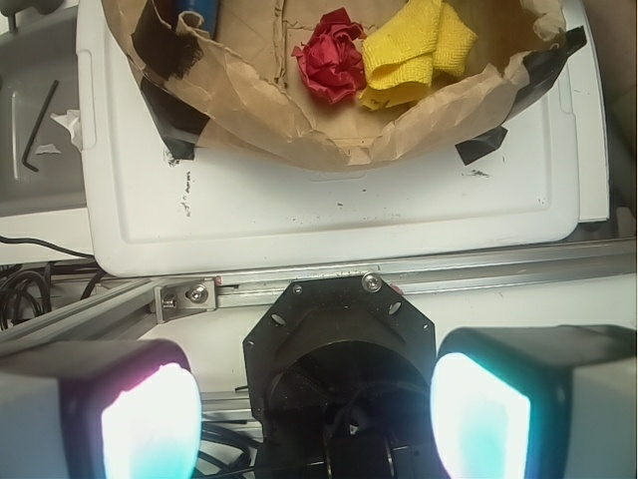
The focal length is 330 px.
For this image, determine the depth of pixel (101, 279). Along the camera's viewing axis, pixel (101, 279) is 28.4 centimeters out.
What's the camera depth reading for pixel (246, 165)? The picture puts pixel (246, 165) at a depth of 25.6 centimeters.
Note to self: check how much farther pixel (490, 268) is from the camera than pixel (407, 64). Relative to the camera, pixel (490, 268) is deeper than pixel (407, 64) by 5.0 centimeters.
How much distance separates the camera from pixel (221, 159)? Relative to the camera, pixel (221, 159) sits at a depth of 25.6 centimeters.
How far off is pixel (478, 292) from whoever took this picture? From the viewpoint of this photo, pixel (478, 292) is 25.7 centimeters away.
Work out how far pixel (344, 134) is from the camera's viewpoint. By my estimate, pixel (344, 134) is 24.8 centimeters from the camera.
